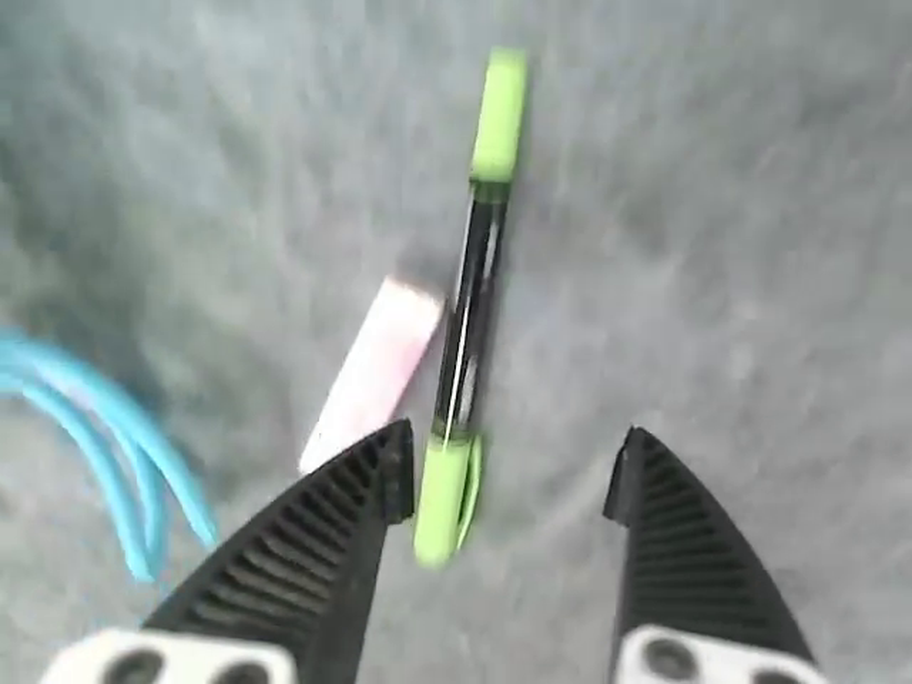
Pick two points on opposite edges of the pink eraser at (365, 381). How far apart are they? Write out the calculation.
Physical span ≈ 1.8 cm
Opposite edges: (340, 369), (399, 398)
Span in pixels = sqrt((399 - 340)^2 + (398 - 369)^2) = 66 px
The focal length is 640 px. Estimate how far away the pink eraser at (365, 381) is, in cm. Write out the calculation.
Distance = focal length * physical span / span in pixels = 640 * 1.8 / 66 = 17.5 cm
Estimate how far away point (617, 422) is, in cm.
18.3
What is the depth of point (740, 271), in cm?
16.9
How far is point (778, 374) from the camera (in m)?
0.178
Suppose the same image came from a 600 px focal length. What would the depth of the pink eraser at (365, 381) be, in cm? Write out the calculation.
Distance = focal length * physical span / span in pixels = 600 * 1.8 / 66 = 16.4 cm
